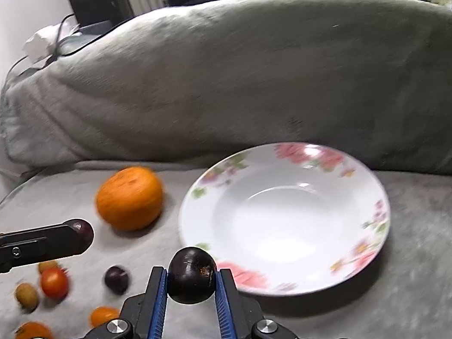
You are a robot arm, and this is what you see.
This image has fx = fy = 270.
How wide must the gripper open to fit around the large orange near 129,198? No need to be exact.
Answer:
3 inches
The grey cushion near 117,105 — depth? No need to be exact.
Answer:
12 inches
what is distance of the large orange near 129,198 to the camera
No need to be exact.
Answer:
10 inches
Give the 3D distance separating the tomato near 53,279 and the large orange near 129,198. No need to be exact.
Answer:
4 inches
